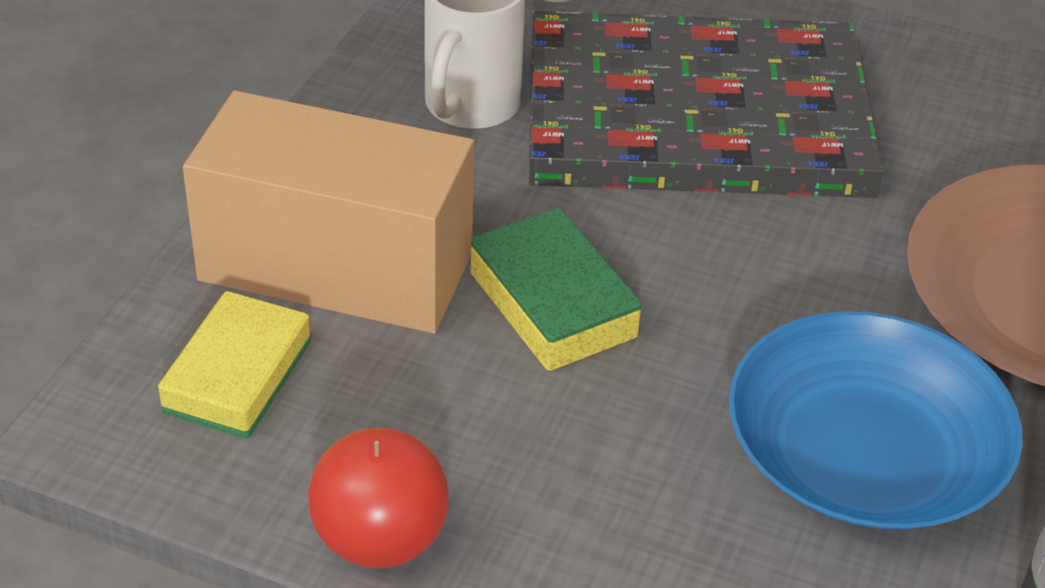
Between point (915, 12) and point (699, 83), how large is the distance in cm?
142.6

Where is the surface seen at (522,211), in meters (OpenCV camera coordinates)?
(0.000, -0.058, 1.229)

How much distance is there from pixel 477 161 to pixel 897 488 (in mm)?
396

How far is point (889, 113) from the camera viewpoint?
1325mm

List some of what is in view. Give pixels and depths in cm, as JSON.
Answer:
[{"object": "box", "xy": [700, 105], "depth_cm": 128.2}]

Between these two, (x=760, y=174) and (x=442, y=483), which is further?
(x=760, y=174)

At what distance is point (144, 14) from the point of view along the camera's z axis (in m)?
2.556

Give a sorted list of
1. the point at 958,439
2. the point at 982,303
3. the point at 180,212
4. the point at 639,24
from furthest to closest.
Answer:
1. the point at 180,212
2. the point at 639,24
3. the point at 982,303
4. the point at 958,439

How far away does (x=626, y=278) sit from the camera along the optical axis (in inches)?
46.58

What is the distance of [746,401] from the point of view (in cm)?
107.2

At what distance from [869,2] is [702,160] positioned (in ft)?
4.916

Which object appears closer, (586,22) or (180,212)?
(586,22)

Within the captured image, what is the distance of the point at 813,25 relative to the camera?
1.359 meters

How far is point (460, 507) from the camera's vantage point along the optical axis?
3.399 ft

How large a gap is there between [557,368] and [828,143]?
283mm

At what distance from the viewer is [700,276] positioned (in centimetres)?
118.7

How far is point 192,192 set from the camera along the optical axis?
1113 mm

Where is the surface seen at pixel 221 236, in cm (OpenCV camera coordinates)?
(-19.4, -3.7, 113.3)
